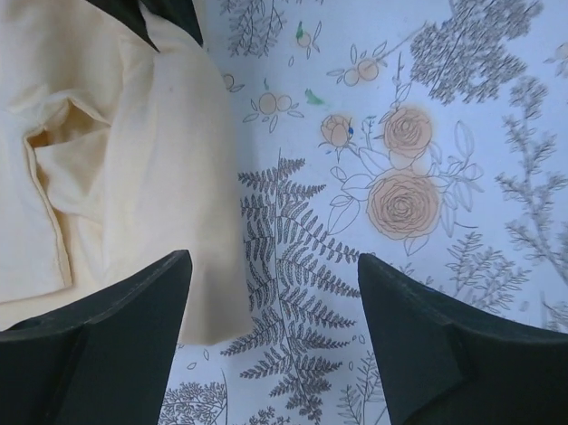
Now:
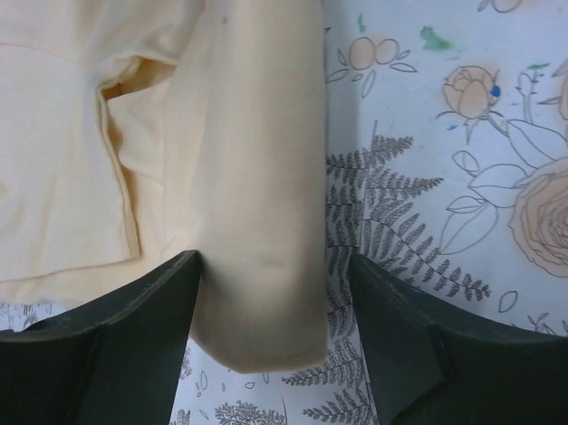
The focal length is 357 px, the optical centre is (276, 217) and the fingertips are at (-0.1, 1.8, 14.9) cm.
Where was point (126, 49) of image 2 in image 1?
[55, 95]
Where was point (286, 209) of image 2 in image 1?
[225, 213]
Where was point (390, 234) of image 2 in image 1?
[295, 225]
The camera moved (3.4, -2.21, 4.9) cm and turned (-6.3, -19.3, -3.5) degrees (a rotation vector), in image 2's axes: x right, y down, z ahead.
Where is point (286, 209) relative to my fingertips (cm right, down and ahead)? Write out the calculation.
Same point in image 1: (225, 213)
Lens distortion: small
Corrected for the turn = (225, 213) rotated by (6.3, 19.3, 3.5) degrees = (348, 174)
Parallax in x = 348 − 286 = 62 px
Pixels from centre = 348 − 276 = 72 px
Depth = (focal length × move right − pixels from centre × move ahead) / parallax = (357 × 3.4 − 72 × 4.9) / 62 = (1213.8 − 352.8) / 62 = 861 / 62 = 13.9 cm
Right of the camera = (x − centre x) × depth / focal length = (286 − 276) × 13.9 / 357 = 0.4 cm
Down from the camera = (y − centre y) × depth / focal length = (209 − 217) × 13.9 / 357 = -0.3 cm
From the fingertips = (right, down, depth) − fingertips = (0.4, -0.3, 13.9) − (-0.1, 1.8, 14.9) = (0.5, -2.1, -1.0) cm
Would closing now pinch that exact spot? no
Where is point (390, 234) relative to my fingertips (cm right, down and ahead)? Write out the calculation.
Same point in image 1: (295, 225)
Lens distortion: small
Corrected for the turn = (295, 225) rotated by (6.3, 19.3, 3.5) degrees = (424, 190)
Parallax in y = 190 − 234 = -44 px
Pixels from centre = 190 − 217 = -27 px
Depth = (focal length × move down − pixels from centre × move ahead) / parallax = (357 × (-2.21) − (-27) × 4.9) / (-44) = (-788.97 − (-132.3)) / (-44) = -656.67 / (-44) = 14.9 cm
Right of the camera = (x − centre x) × depth / focal length = (390 − 276) × 14.9 / 357 = 4.8 cm
Down from the camera = (y − centre y) × depth / focal length = (234 − 217) × 14.9 / 357 = 0.7 cm
From the fingertips = (right, down, depth) − fingertips = (4.8, 0.7, 14.9) − (-0.1, 1.8, 14.9) = (4.9, -1.1, 0.0) cm
Would closing now pinch that exact spot? maybe
